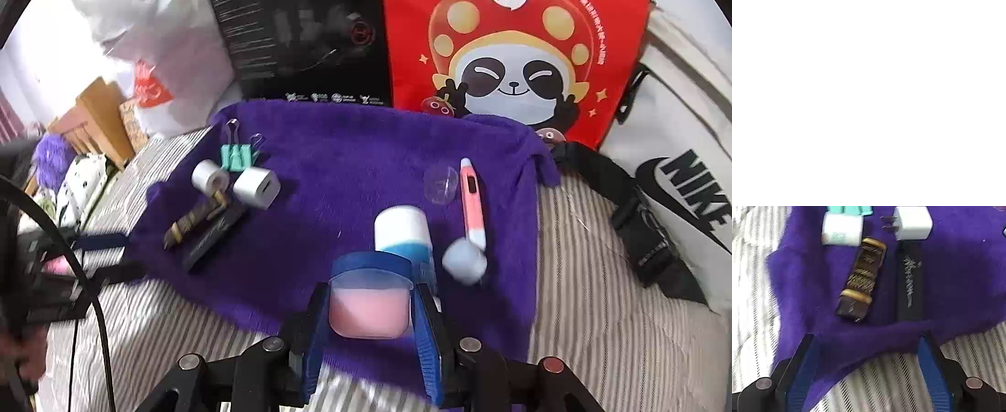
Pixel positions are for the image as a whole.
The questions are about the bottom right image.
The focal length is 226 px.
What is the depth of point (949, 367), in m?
0.09
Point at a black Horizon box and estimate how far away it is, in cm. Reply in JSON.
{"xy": [908, 280], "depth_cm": 17.9}
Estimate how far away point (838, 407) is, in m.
0.14
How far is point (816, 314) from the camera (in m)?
0.15
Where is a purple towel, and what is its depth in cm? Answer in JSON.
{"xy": [956, 261], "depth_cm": 20.8}
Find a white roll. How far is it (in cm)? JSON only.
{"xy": [841, 229], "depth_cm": 18.1}
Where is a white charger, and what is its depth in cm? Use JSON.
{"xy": [912, 223], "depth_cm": 19.4}
